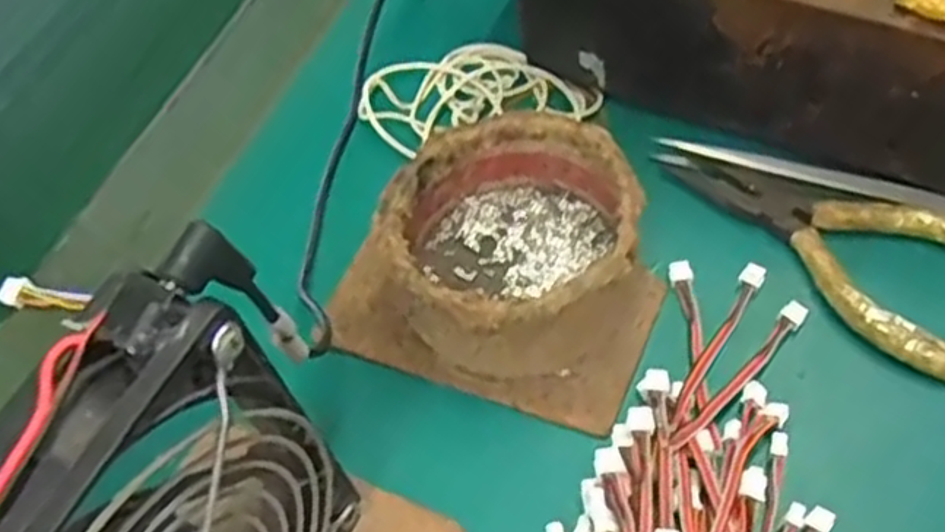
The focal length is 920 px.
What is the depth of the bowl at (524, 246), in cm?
31.1
